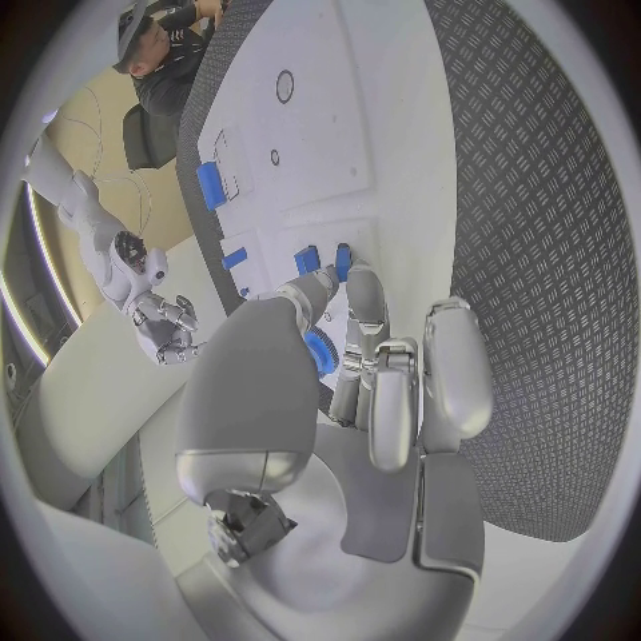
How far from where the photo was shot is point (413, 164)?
0.268 feet

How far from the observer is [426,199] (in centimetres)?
8.7

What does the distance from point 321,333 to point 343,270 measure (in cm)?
9.6

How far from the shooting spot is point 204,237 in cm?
44.5

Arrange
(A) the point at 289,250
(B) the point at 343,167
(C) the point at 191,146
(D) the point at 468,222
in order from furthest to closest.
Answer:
1. (C) the point at 191,146
2. (A) the point at 289,250
3. (B) the point at 343,167
4. (D) the point at 468,222

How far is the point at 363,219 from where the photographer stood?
0.12 metres

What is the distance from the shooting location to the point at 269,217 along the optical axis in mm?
186

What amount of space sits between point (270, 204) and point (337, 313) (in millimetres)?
117

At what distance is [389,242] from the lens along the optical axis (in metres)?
0.11

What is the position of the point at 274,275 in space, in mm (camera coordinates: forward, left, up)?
(232, 65, 50)

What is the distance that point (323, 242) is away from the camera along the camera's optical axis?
146 millimetres

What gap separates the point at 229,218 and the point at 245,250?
0.07 meters

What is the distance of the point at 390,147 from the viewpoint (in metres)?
0.08

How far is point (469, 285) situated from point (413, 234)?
4.6cm

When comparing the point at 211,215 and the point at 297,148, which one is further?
the point at 211,215

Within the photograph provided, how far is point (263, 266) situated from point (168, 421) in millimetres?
1627

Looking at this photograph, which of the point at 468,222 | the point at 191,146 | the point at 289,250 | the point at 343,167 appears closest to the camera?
the point at 468,222

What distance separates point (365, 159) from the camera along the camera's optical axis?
9.3cm

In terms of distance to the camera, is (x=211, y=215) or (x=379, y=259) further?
(x=211, y=215)

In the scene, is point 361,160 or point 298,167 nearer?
point 361,160

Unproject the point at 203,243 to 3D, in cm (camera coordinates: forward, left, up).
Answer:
(48.0, 37.6, 20.0)

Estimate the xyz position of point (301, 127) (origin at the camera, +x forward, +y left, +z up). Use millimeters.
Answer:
(107, 17, 119)
